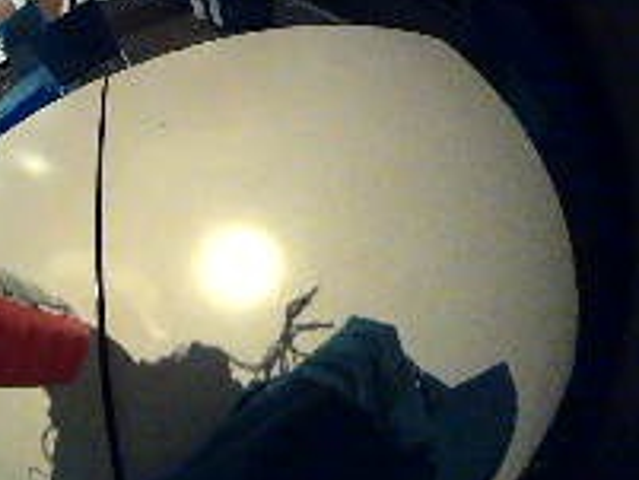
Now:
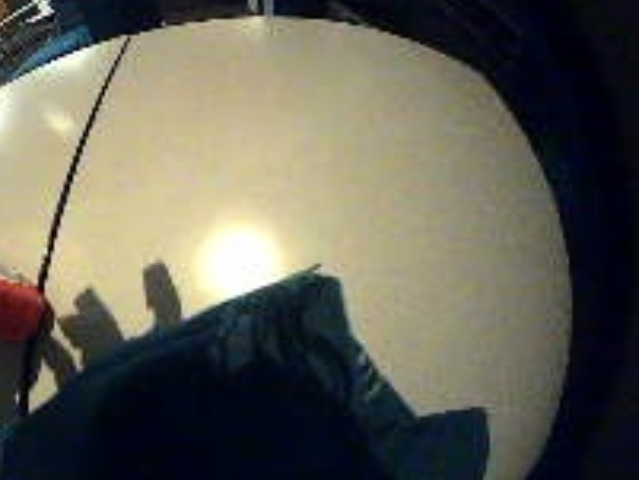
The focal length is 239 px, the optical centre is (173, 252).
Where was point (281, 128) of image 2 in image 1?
[282, 148]
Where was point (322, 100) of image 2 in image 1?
[310, 109]
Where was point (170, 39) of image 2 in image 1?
[147, 74]
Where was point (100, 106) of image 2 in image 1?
[102, 151]
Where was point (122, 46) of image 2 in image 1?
[101, 91]
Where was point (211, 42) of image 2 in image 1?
[190, 69]
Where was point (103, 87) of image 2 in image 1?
[99, 136]
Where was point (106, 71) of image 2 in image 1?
[96, 119]
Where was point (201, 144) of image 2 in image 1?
[216, 179]
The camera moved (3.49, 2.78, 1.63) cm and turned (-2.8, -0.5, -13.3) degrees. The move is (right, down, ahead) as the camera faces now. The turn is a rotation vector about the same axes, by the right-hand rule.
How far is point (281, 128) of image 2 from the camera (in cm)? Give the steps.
In image 1: (282, 148)
Lens distortion: too large to triangulate
Estimated depth ≈ 19.6 cm
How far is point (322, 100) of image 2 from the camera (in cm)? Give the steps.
In image 1: (310, 109)
Lens distortion: too large to triangulate
Estimated depth ≈ 19.9 cm
